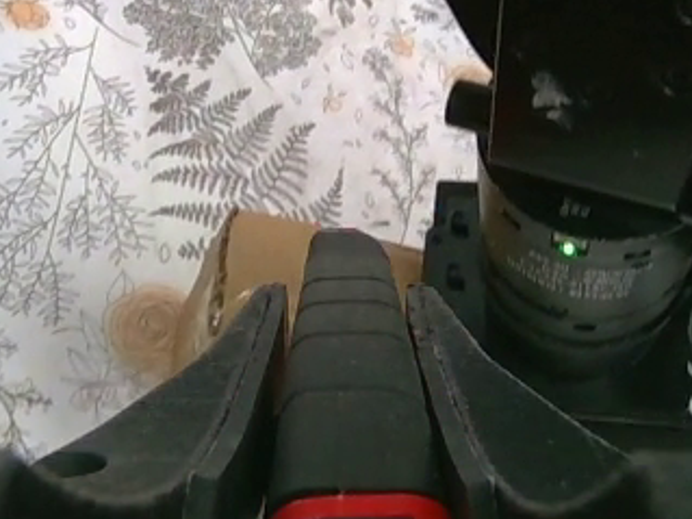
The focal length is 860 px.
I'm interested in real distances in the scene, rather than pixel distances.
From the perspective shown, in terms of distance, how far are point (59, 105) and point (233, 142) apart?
8.4 cm

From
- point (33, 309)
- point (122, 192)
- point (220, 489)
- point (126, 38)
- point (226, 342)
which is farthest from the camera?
point (126, 38)

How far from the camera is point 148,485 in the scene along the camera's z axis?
0.068m

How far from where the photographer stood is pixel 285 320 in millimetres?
128

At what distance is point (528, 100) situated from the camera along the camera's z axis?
0.150 meters

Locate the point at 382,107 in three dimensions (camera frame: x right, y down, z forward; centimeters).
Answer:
(2.0, -8.4, 46.4)

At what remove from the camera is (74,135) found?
39.5cm

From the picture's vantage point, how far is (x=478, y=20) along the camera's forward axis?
148mm

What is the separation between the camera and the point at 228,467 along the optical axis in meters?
0.079

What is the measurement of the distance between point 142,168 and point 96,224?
0.037 m

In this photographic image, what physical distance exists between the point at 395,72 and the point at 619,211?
1.032 ft

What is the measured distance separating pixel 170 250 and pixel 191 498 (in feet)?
1.080

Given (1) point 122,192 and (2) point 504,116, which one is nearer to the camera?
(2) point 504,116

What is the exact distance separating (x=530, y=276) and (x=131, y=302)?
0.212 m

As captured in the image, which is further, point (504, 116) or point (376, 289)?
point (504, 116)

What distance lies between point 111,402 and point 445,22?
30.0 cm

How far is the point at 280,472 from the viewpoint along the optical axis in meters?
0.089

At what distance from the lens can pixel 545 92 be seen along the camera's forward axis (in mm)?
147

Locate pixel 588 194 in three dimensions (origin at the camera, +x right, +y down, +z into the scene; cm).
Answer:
(5.2, -1.4, 18.1)

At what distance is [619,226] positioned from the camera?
180 millimetres

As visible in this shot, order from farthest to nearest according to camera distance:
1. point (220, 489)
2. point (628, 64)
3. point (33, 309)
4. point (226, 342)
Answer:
point (33, 309), point (628, 64), point (226, 342), point (220, 489)

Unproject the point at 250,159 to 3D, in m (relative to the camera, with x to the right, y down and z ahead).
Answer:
(-0.047, -0.050, 0.421)

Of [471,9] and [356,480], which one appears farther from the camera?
[471,9]
